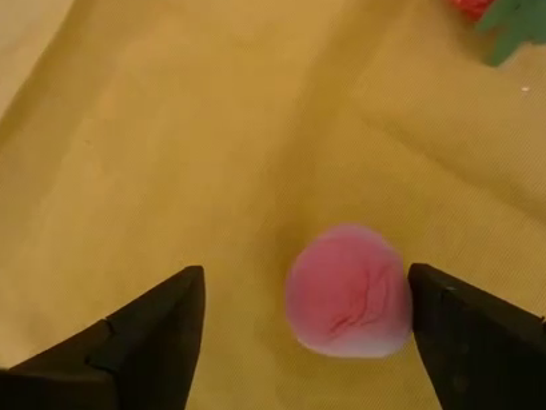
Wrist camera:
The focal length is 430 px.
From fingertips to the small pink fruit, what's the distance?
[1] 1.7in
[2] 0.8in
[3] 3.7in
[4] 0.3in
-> [2] 0.8in
